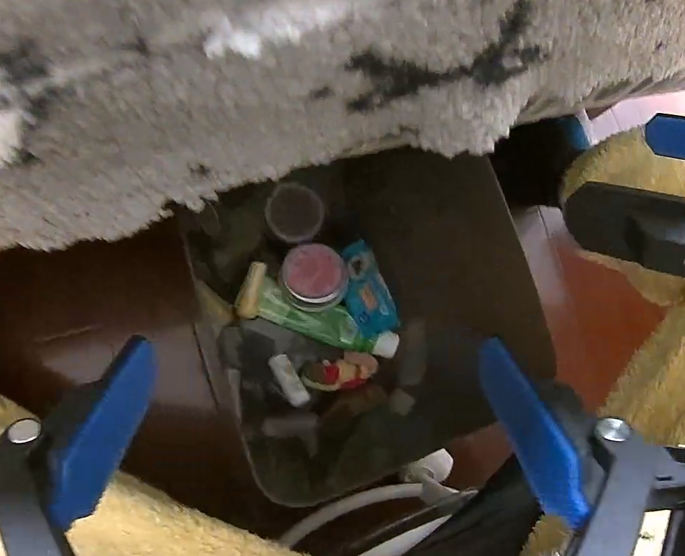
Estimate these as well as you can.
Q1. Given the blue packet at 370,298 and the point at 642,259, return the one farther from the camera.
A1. Looks like the blue packet at 370,298.

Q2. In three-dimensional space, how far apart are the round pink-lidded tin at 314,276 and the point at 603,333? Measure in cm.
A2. ~47.8 cm

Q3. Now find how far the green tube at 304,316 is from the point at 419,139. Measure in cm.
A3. Looks like 27.0 cm.

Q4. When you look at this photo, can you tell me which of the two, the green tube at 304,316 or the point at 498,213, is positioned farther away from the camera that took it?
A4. It would be the green tube at 304,316.

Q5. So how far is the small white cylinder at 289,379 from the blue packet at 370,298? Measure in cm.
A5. Straight line: 11.3 cm.

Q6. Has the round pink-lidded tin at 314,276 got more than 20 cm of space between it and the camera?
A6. Yes.

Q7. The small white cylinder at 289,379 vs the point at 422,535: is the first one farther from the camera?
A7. Yes.

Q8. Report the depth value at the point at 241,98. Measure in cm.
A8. It's about 12.7 cm away.

